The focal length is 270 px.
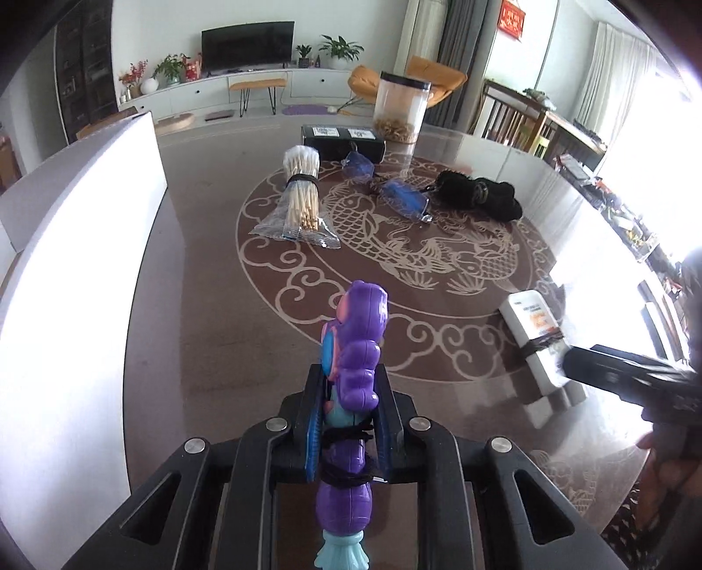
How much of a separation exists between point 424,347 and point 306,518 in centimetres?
12.8

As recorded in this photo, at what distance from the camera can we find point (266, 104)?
1.97 meters

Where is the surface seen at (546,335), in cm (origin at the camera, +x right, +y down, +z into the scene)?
(15.8, 2.4, 16.8)

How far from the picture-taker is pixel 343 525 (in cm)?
8.1

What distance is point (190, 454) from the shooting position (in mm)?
63

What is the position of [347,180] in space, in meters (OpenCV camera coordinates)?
(0.004, -0.141, 0.286)

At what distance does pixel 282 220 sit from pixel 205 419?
156 millimetres

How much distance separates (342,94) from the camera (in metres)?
2.09

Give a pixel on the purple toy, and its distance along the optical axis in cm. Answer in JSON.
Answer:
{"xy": [356, 350], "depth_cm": 9.4}

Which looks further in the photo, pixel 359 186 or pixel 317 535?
pixel 359 186

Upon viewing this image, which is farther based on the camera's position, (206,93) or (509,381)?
(206,93)

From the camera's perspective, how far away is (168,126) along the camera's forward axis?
1.62 m

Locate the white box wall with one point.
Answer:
(66, 307)

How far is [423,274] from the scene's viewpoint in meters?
0.21

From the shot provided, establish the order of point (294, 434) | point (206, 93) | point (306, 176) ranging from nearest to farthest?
point (294, 434)
point (306, 176)
point (206, 93)

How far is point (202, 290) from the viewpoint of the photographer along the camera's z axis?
7.03 inches

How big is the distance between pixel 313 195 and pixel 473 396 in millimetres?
197

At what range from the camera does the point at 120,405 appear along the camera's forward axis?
0.12m

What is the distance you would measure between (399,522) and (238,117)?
8.724 ft
